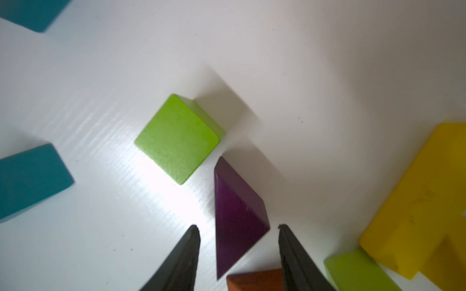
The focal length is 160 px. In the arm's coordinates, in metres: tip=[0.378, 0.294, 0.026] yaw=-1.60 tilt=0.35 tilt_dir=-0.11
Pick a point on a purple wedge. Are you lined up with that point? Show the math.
Purple wedge: at (237, 216)
Spot straight below the gripper: (237, 235)
Error right in the image ≈ 0.000 m
Error up in the image ≈ 0.016 m
Image right, in the arm's axes = (cos(yaw), sin(yaw)) = (cos(-1.60), sin(-1.60)) = (-0.029, -1.000)
Image up, in the arm's axes = (-sin(yaw), cos(yaw)) = (1.000, -0.029)
Move = error right × image right + error up × image up = 0.000 × (-0.029, -1.000) + 0.016 × (1.000, -0.029) = (0.016, 0.000) m
Target = tip + move = (0.378, 0.294) + (0.016, 0.000) = (0.394, 0.294) m
Length of the move = √(0.016² + 0.000²) = 0.016 m
Lined up (within 0.02 m)? 0.016 < 0.02, so yes
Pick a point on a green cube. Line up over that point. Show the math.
Green cube: at (176, 138)
Spot straight below the gripper: (237, 235)
Error right in the image ≈ -0.030 m
Error up in the image ≈ 0.054 m
Image right, in the arm's axes = (cos(yaw), sin(yaw)) = (cos(-1.60), sin(-1.60)) = (-0.029, -1.000)
Image up, in the arm's axes = (-sin(yaw), cos(yaw)) = (1.000, -0.029)
Move = error right × image right + error up × image up = -0.030 × (-0.029, -1.000) + 0.054 × (1.000, -0.029) = (0.055, 0.028) m
Target = tip + move = (0.378, 0.294) + (0.055, 0.028) = (0.433, 0.322) m
Length of the move = √(0.055² + 0.028²) = 0.062 m
Lined up before moving (within 0.02 m)? 0.062 ≥ 0.02, so no
